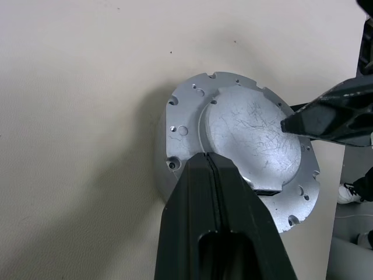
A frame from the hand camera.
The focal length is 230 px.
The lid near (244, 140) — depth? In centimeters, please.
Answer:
11.3 centimeters
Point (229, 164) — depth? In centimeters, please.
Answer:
8.3 centimeters
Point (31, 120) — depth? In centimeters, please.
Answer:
11.0 centimeters
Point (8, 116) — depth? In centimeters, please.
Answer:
10.7 centimeters
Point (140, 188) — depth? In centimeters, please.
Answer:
11.8 centimeters
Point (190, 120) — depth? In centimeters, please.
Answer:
11.5 centimeters
